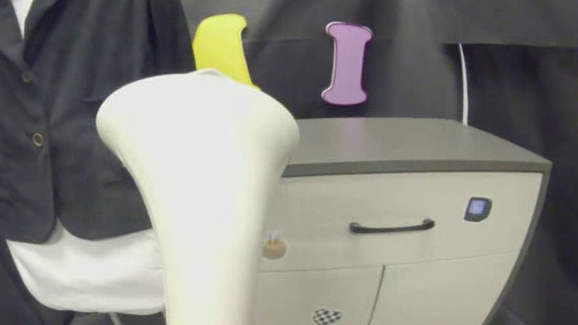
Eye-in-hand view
The grey cabinet at (x=414, y=263) and the black jacket at (x=73, y=91) sit about 57.3 centimetres from each other.
The black jacket at (x=73, y=91) is at a depth of 40.0 centimetres.
The depth of the white mannequin torso at (x=86, y=274) exceeds that of the cream garment steamer at (x=204, y=222) by 32.6 centimetres.
